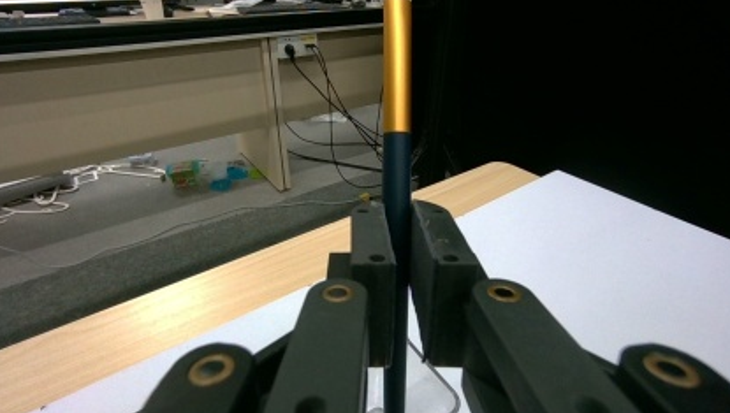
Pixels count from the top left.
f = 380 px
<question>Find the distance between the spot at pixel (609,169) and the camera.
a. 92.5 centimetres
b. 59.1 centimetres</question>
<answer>a. 92.5 centimetres</answer>
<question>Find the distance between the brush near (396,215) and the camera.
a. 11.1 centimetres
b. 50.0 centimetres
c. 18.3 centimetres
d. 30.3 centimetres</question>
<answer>a. 11.1 centimetres</answer>
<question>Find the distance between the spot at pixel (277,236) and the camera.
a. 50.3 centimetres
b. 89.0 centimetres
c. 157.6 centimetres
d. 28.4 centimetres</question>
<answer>c. 157.6 centimetres</answer>
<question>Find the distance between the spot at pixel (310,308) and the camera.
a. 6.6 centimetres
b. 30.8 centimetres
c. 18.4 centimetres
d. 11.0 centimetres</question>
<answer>a. 6.6 centimetres</answer>
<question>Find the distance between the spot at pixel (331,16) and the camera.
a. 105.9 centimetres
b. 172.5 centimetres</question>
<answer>a. 105.9 centimetres</answer>
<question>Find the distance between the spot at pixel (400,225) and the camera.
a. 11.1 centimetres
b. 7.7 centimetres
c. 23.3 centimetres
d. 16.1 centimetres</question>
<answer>a. 11.1 centimetres</answer>
